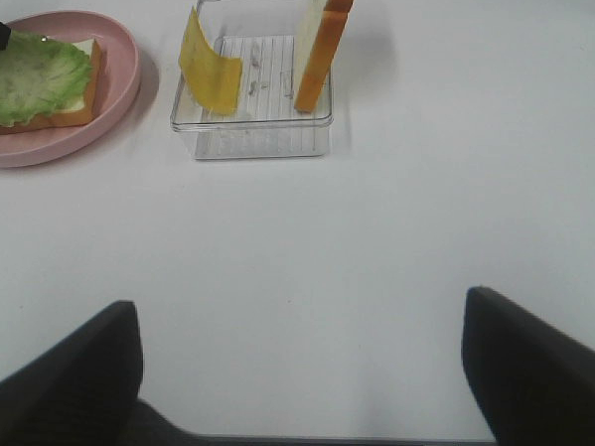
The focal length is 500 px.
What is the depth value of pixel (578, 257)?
Close to 366 mm.
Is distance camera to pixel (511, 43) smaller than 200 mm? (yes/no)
no
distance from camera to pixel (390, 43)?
Maybe 513 mm.
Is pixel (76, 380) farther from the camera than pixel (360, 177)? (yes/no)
no
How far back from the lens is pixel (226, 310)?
Its depth is about 365 mm.
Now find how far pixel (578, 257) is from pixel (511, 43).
Straight line: 246 mm.
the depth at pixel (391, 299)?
359 mm, roughly.
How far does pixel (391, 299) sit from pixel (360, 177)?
Approximately 113 mm.
